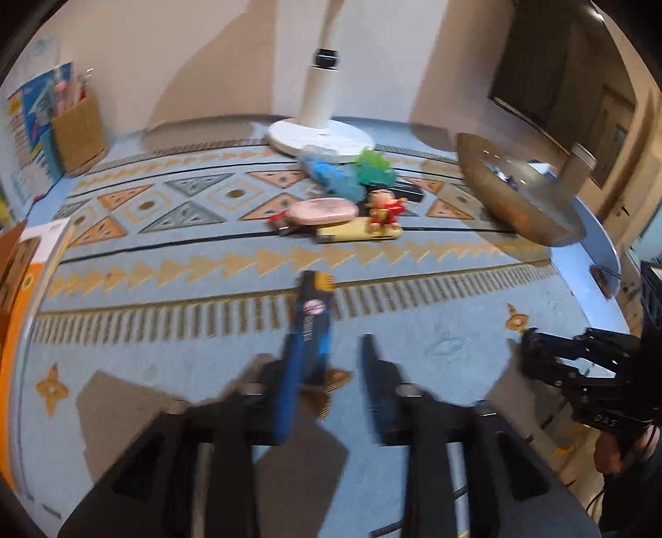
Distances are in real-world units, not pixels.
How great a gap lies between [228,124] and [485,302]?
1.469 ft

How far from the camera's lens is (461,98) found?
0.392 metres

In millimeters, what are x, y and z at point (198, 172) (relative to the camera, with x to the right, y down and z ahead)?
(-153, -122, 253)

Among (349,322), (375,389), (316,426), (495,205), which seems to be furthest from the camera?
(495,205)

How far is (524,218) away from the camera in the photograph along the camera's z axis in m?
0.236

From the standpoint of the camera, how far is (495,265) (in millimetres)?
241

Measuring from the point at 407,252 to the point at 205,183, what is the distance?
221 millimetres

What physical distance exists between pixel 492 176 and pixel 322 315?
0.264 meters

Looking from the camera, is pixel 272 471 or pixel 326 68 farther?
pixel 326 68

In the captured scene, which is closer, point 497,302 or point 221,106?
point 497,302

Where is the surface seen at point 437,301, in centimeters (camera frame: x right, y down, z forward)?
(8.9, 2.0, 19.3)

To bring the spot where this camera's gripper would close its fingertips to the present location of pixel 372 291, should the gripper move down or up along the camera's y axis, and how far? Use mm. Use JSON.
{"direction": "up", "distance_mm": 23}

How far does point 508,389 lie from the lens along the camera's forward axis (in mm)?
150

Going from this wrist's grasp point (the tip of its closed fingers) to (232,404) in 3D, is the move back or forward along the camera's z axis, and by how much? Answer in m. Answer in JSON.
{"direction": "back", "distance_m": 0.060}

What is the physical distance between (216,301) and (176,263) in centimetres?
5.1

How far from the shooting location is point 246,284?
0.567ft

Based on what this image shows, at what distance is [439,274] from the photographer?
21.4 centimetres

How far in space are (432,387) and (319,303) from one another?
9.4 cm

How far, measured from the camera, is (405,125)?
438 mm

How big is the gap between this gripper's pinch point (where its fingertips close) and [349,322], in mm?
41

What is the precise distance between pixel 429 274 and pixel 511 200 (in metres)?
0.156

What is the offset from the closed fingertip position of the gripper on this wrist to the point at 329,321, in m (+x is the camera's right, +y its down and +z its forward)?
(0.001, -0.009, 0.012)

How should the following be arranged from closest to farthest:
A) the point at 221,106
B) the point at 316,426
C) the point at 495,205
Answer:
the point at 316,426 < the point at 495,205 < the point at 221,106

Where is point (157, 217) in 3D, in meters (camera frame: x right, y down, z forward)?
(-0.163, -0.056, 0.199)

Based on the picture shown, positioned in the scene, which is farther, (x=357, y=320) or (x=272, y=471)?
(x=357, y=320)

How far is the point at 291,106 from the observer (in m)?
0.371

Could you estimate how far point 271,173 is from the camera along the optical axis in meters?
0.270
